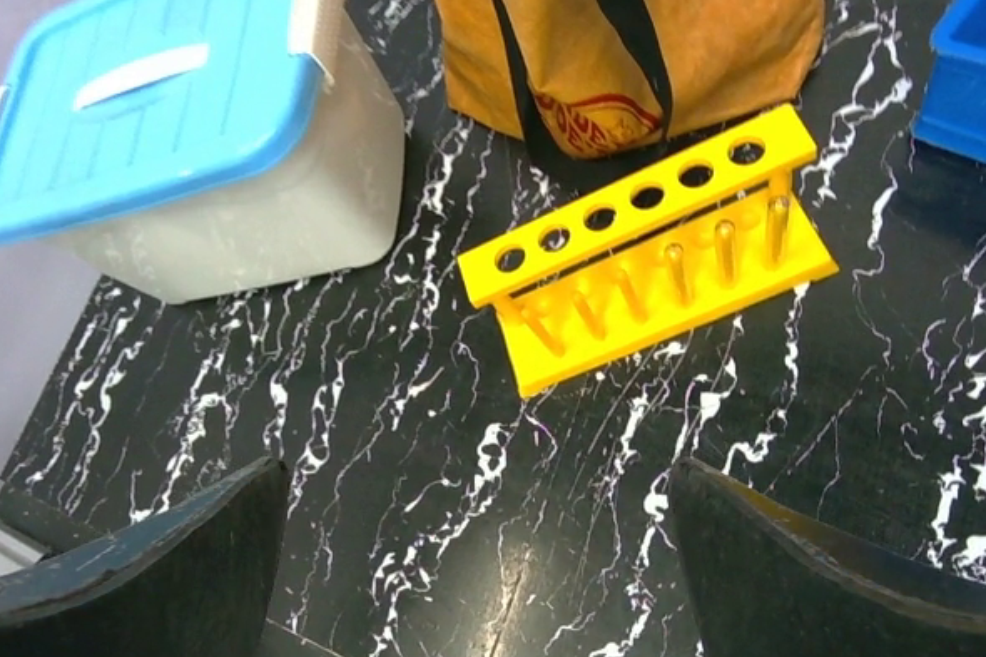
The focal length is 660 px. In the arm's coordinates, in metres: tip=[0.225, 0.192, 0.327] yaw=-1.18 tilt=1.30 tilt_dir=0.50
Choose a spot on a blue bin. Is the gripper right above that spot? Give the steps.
Blue bin: pixel (970, 104)
Spot straight below the gripper: (677, 602)
Gap right in the image ≈ 0.220 m
Gap up in the image ≈ 0.279 m
Image right, in the arm's axes = (cos(yaw), sin(yaw)) = (cos(-1.18), sin(-1.18)) = (0.381, -0.925)
Image up, in the arm's axes = (-sin(yaw), cos(yaw)) = (0.925, 0.381)
Move = gap right × image right + gap up × image up = 0.220 × (0.381, -0.925) + 0.279 × (0.925, 0.381) = (0.342, -0.097) m
Goal = tip + move = (0.225, 0.192) + (0.342, -0.097) = (0.567, 0.095) m
Length of the move = √(0.342² + (-0.097)²) = 0.355 m
Lined up (within 0.02 m)? 0.355 ≥ 0.02, so no
